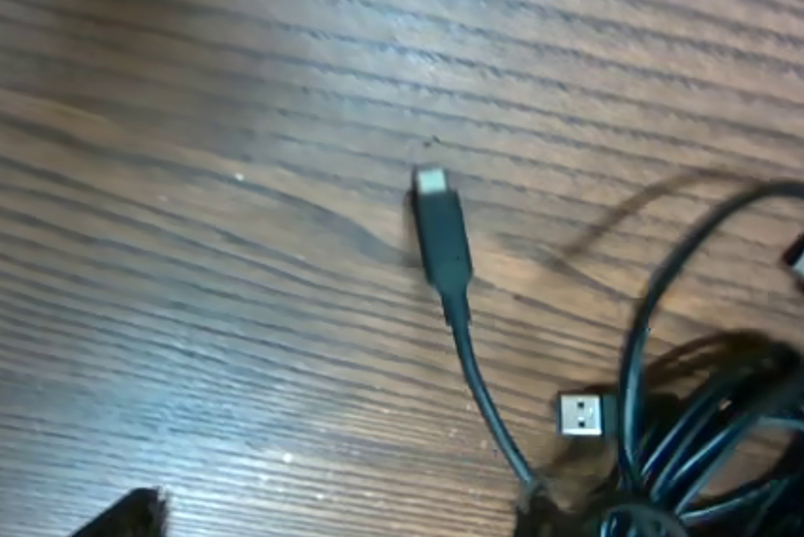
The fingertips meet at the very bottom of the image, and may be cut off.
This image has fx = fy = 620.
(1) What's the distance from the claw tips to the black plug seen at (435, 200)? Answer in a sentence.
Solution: From the end effector fingertips to the black plug seen at (435, 200) it is 9.4 cm.
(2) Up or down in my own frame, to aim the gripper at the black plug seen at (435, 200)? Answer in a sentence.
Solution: To aim directly at the black plug seen at (435, 200), the end effector must shift, in its own frame, up.
